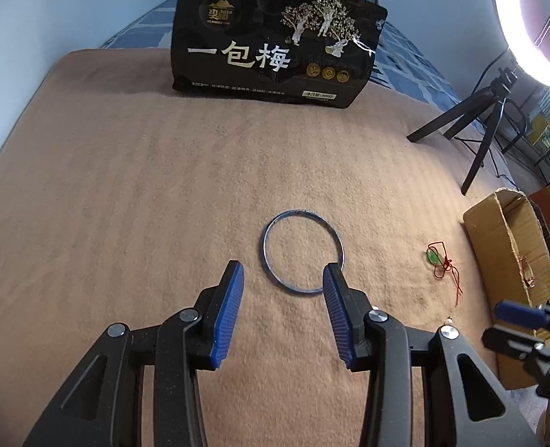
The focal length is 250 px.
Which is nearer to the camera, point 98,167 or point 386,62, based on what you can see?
point 98,167

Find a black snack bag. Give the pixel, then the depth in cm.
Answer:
[276, 32], 20.3 cm

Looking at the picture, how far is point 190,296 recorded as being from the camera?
16.0 cm

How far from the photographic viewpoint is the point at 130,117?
214 mm

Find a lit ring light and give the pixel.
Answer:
(546, 16)

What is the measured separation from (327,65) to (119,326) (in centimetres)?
30.0

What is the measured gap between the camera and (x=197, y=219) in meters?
0.187

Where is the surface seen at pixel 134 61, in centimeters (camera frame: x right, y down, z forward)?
(-20.6, -22.7, 25.7)

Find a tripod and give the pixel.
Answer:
(490, 127)

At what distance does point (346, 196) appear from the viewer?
231 mm

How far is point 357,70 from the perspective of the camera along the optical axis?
24.9 cm

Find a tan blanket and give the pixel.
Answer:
(120, 193)

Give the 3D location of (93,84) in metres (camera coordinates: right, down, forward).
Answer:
(-0.244, -0.176, 0.222)

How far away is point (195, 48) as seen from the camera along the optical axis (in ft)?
0.641

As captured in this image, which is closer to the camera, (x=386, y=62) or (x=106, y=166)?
(x=106, y=166)

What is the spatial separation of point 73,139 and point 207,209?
17.5 cm

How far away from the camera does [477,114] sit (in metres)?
0.269

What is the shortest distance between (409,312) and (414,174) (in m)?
0.179

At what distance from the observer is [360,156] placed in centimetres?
26.5

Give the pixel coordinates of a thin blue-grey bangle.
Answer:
[302, 252]

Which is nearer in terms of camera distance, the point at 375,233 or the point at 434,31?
the point at 375,233

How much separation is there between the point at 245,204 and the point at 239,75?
149mm
